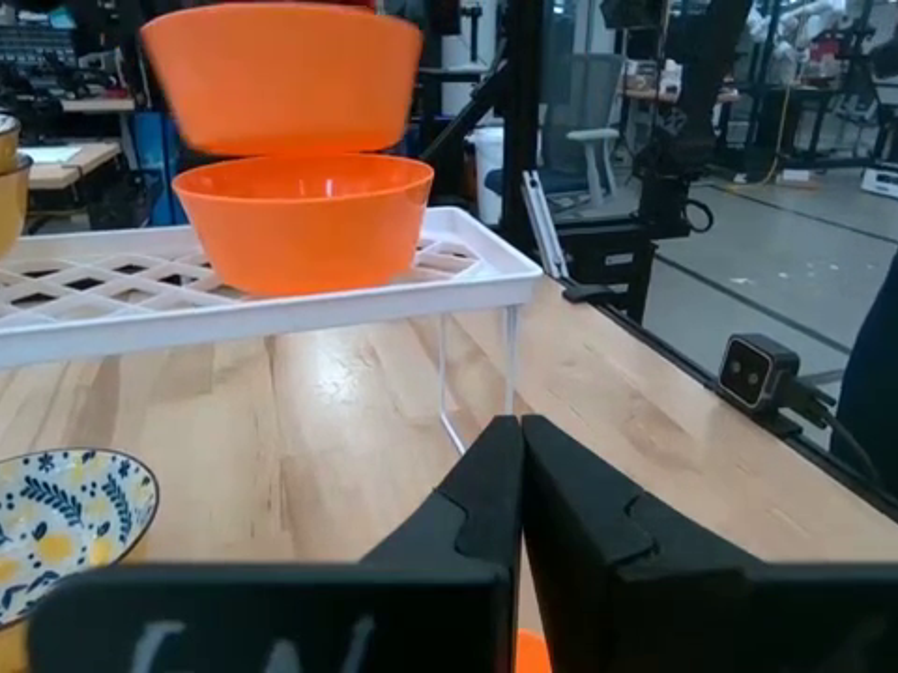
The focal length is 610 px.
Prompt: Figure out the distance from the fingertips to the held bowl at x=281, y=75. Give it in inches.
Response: 7.1

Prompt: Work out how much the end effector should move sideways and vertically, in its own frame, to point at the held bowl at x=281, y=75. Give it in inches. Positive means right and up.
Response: -3.1, 2.8

